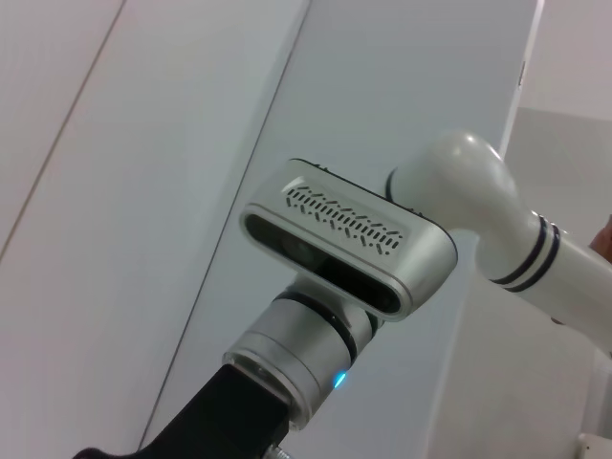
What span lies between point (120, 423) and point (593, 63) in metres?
1.792

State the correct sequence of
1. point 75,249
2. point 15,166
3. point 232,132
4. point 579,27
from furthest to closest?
1. point 579,27
2. point 232,132
3. point 75,249
4. point 15,166

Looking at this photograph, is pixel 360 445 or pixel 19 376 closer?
pixel 19 376

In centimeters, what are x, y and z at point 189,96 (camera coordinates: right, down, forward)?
(-14.7, -18.3, 78.4)

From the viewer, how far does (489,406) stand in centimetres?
162.7

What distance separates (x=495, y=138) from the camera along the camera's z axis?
33.78 inches

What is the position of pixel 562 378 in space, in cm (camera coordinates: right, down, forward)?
(72.1, 40.0, 161.2)

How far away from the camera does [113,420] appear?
780mm

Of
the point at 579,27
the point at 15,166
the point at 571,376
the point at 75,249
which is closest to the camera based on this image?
the point at 15,166

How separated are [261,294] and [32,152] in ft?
1.341

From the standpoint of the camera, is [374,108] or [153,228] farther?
[374,108]

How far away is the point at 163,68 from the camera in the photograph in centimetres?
72.1

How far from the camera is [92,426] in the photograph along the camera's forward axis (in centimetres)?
73.9

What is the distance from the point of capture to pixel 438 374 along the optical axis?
78.1 cm

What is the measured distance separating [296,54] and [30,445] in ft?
2.327

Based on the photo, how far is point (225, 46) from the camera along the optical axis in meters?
0.840

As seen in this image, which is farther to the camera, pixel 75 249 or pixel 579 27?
pixel 579 27

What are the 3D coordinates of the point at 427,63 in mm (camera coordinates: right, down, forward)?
(204, -268, 931)

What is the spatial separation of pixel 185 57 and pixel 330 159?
0.908ft

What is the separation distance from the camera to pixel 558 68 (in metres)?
1.902

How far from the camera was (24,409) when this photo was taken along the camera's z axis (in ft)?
2.034

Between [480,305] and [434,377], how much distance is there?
1002 mm

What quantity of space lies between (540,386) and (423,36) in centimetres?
110.0
